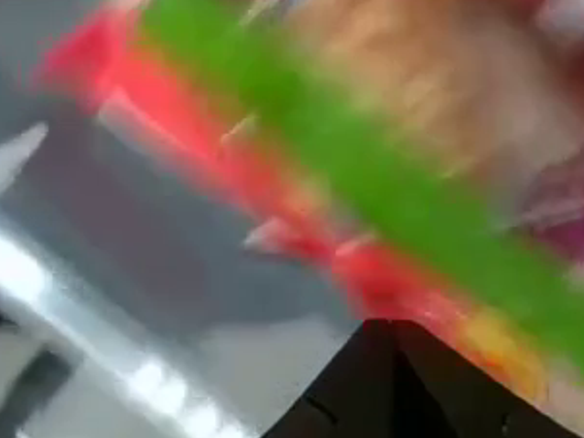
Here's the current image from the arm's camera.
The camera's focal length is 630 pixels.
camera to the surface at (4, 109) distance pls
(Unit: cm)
26.3 cm.
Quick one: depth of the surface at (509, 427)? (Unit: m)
0.066 m.
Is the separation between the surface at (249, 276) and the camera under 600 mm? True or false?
True.
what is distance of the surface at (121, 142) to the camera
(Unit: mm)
254 mm.
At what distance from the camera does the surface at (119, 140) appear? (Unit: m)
0.254 m.
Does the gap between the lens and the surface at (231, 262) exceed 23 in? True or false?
False.
